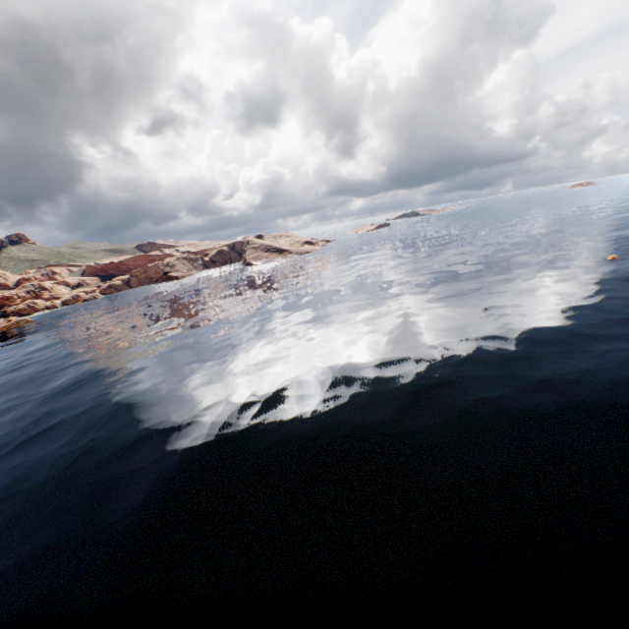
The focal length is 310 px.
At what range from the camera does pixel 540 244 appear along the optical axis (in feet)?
205

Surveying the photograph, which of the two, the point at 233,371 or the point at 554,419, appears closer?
the point at 554,419

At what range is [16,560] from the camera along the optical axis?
14.9 m

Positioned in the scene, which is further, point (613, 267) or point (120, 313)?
point (120, 313)

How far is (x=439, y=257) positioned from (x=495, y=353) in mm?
46838

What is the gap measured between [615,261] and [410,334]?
34029 mm

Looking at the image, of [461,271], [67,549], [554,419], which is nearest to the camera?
[67,549]

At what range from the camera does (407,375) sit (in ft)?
79.7

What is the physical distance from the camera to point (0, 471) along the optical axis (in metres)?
22.0

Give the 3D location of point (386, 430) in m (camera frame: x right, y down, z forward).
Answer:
(4.31, 6.95, 18.78)

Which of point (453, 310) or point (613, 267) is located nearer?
point (453, 310)

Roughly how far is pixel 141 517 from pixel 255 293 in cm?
5360

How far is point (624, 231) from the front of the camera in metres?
59.5

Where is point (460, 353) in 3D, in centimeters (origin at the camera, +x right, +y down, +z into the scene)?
(1212, 322, 2611)

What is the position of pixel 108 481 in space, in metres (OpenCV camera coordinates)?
(-12.47, 10.09, 19.05)

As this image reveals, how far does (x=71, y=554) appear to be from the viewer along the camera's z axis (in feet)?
48.0

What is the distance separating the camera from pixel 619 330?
82.1 feet

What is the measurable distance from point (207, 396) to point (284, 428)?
371 inches

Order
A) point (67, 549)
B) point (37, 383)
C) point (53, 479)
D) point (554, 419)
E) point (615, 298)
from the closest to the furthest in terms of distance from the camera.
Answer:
1. point (67, 549)
2. point (554, 419)
3. point (53, 479)
4. point (615, 298)
5. point (37, 383)

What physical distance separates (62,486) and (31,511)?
1750 millimetres

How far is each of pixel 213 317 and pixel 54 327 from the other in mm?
46042

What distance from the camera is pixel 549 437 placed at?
16062mm

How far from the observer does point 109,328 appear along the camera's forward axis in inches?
2356
